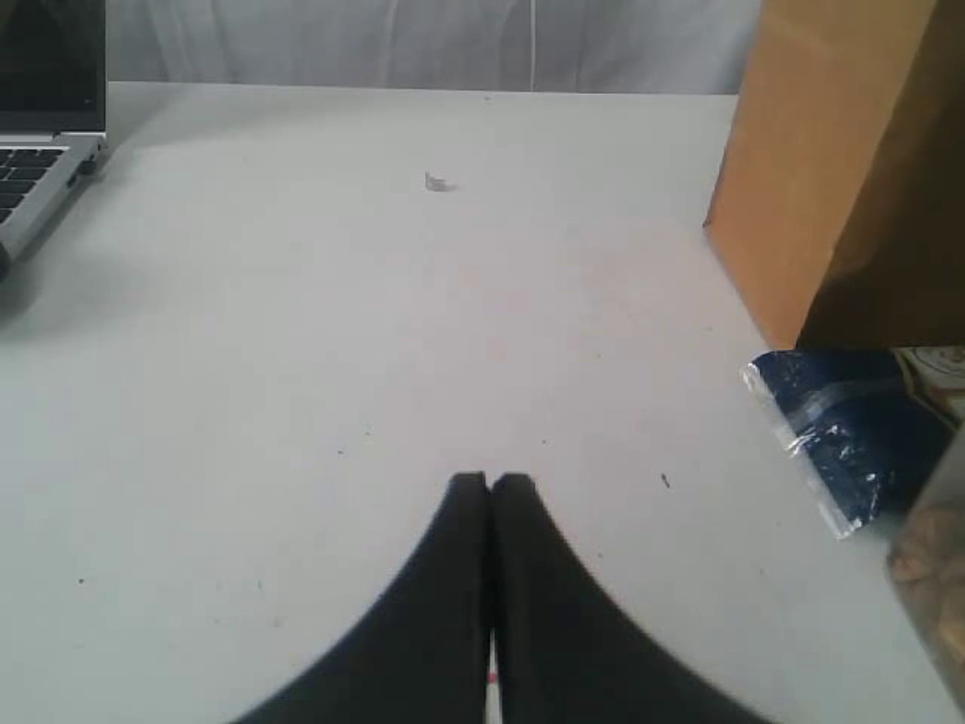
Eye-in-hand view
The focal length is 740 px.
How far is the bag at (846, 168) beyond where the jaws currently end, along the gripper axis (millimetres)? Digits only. 227
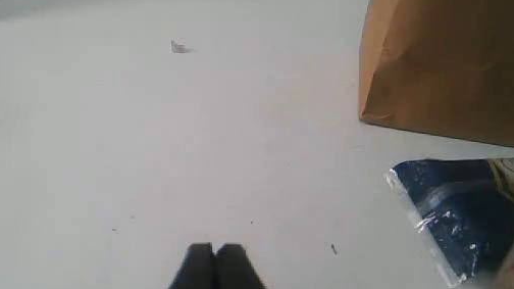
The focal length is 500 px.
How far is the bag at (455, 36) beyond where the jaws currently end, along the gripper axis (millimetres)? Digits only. 252
